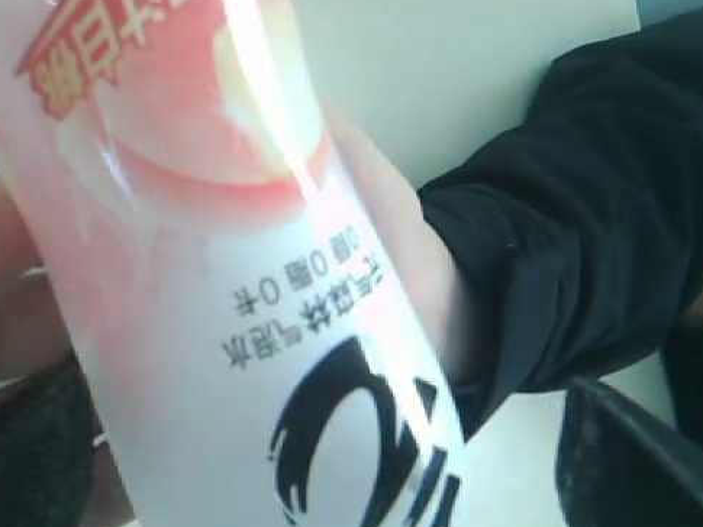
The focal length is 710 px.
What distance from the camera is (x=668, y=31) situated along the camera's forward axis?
16.74 inches

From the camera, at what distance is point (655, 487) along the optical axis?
9.3 centimetres

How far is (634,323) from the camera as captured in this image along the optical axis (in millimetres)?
329

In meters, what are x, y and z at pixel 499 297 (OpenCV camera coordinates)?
(0.045, 0.010, 0.221)

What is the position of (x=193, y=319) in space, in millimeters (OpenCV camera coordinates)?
(-21, 7, 93)

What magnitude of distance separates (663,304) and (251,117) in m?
0.301

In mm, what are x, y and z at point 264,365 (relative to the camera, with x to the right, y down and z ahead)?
(-11, 13, 94)

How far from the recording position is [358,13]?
360 mm

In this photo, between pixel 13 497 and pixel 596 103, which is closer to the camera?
pixel 13 497

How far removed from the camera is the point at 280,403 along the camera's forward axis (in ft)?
0.311

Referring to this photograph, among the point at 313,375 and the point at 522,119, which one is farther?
the point at 522,119

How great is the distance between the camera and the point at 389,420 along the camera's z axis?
9.9cm

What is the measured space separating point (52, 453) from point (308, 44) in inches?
10.48

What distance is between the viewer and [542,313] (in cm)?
24.2

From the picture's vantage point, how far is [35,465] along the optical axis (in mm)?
98

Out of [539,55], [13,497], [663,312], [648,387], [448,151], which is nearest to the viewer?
[13,497]

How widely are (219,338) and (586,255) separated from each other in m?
0.220

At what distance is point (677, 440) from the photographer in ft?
0.326

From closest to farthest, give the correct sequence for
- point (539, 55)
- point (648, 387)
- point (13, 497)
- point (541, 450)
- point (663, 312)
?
point (13, 497) < point (663, 312) < point (541, 450) < point (539, 55) < point (648, 387)

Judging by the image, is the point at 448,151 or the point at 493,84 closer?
the point at 448,151

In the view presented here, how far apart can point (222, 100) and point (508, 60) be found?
39.2 cm

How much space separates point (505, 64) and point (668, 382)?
0.273m
